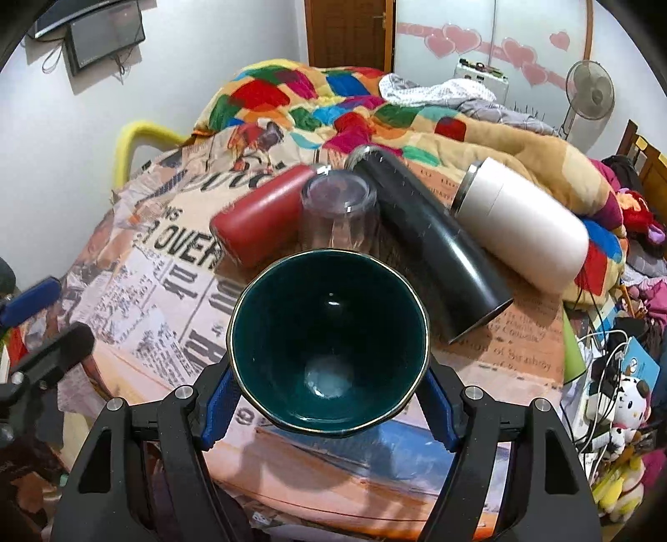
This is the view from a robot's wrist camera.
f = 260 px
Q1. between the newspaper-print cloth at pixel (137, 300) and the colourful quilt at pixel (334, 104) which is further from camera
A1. colourful quilt

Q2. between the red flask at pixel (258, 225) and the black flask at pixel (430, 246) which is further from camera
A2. red flask

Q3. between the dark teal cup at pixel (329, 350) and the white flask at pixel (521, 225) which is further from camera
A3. white flask

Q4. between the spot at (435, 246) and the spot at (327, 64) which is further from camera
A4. spot at (327, 64)

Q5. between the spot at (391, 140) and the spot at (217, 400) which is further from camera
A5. spot at (391, 140)

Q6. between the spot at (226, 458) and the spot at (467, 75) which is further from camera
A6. spot at (467, 75)

